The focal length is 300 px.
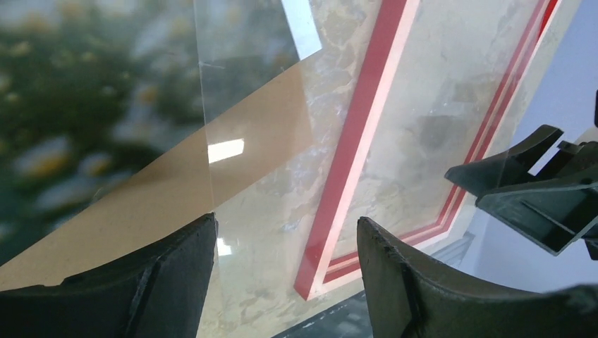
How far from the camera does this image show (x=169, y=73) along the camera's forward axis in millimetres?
140

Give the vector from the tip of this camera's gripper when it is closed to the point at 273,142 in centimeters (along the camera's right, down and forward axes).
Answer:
(-1.2, -4.4, 5.4)

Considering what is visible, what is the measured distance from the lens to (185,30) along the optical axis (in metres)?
0.137

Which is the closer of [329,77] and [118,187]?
[118,187]

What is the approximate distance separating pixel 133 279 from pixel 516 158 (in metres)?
0.350

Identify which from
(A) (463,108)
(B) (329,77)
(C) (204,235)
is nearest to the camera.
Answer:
(C) (204,235)

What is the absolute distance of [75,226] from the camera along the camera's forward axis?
142 mm

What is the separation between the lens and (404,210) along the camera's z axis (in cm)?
40.0

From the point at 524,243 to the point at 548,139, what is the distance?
0.473 m

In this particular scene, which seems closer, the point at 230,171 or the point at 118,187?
the point at 118,187

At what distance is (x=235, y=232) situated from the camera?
0.218 meters

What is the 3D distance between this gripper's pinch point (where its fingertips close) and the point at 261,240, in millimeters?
99

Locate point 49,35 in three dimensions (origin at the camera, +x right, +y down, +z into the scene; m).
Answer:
(-0.092, -0.050, 0.109)

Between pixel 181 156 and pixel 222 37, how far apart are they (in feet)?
0.213

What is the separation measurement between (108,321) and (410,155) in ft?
1.075

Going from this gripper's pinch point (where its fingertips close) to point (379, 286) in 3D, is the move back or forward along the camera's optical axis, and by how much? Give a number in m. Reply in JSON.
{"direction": "back", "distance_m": 0.042}

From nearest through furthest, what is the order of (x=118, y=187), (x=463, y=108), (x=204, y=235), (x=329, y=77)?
1. (x=204, y=235)
2. (x=118, y=187)
3. (x=329, y=77)
4. (x=463, y=108)

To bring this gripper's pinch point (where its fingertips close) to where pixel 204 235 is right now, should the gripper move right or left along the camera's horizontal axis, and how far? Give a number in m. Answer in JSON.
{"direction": "left", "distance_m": 0.033}

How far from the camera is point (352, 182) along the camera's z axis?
9.95 inches

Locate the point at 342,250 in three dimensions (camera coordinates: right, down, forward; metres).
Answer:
(0.043, 0.087, 0.334)

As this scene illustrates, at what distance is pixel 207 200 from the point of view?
188 mm

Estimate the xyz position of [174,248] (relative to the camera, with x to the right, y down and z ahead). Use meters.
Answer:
(-0.042, 0.025, 0.097)

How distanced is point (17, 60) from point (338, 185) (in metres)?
0.202

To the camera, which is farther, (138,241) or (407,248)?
(138,241)

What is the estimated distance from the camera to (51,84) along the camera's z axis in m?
0.115

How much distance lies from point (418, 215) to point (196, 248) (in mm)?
388

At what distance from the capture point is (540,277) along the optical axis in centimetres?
64.1
